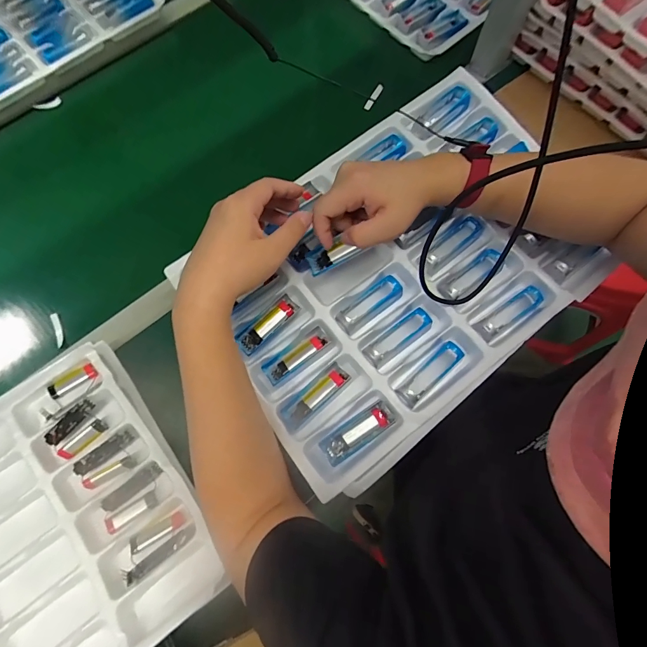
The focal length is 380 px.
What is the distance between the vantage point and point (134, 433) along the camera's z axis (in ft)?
1.41

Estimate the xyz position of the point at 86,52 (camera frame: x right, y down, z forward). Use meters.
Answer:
(-0.394, -0.451, 0.635)

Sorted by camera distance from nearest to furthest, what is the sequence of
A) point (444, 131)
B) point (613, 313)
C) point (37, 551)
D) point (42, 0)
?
point (37, 551)
point (444, 131)
point (42, 0)
point (613, 313)

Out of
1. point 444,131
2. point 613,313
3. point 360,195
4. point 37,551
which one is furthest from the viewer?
point 613,313

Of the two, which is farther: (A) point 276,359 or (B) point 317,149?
(B) point 317,149

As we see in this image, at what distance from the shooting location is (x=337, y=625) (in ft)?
0.75

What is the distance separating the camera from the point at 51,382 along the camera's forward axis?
1.466 ft

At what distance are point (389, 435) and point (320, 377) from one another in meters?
0.09

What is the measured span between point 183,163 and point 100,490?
76.4 cm

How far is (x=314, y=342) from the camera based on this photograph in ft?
1.38

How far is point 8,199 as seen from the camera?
0.81m

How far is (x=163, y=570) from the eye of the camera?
15.23 inches

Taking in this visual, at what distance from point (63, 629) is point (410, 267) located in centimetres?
53.7

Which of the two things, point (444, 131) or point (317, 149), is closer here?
point (444, 131)

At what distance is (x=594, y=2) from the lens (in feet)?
1.62

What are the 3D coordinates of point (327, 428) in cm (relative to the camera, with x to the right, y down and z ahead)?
(0.4, 10.9, 39.7)

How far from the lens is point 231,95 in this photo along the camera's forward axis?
738 millimetres

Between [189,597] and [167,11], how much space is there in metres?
0.89

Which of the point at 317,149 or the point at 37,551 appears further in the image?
the point at 317,149

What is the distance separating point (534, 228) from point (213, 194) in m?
0.81

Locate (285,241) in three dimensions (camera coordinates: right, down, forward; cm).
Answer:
(-3.6, -7.7, 36.2)

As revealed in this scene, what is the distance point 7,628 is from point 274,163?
34.77 inches

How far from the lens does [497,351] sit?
40.8cm
